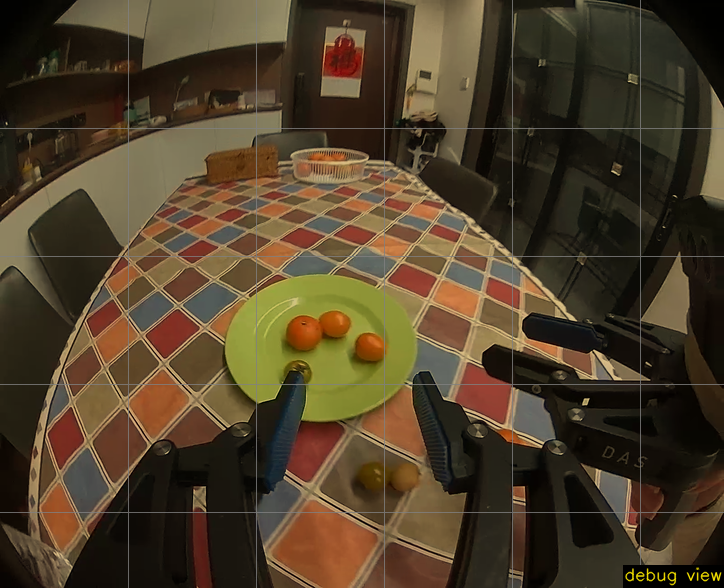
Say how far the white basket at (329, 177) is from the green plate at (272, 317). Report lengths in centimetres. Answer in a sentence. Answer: From the white basket at (329, 177) to the green plate at (272, 317) it is 64.0 cm.
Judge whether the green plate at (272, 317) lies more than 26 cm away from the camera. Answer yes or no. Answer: yes
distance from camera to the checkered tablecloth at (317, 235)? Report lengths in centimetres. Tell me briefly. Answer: The checkered tablecloth at (317, 235) sits 52.5 cm from the camera.
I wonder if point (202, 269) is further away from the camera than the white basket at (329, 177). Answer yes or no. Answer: no
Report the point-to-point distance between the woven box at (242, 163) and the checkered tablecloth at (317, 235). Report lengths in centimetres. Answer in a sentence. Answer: Measured point to point, the woven box at (242, 163) and the checkered tablecloth at (317, 235) are 51.9 cm apart.
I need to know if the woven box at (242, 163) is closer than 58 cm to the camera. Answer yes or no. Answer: no
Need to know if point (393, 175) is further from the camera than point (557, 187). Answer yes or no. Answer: no
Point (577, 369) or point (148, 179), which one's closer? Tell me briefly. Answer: Depth-wise, of point (148, 179) and point (577, 369), the nearer is point (577, 369).
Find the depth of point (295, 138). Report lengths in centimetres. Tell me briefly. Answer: The depth of point (295, 138) is 110.1 cm.
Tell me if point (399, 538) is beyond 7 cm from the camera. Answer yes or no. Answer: yes
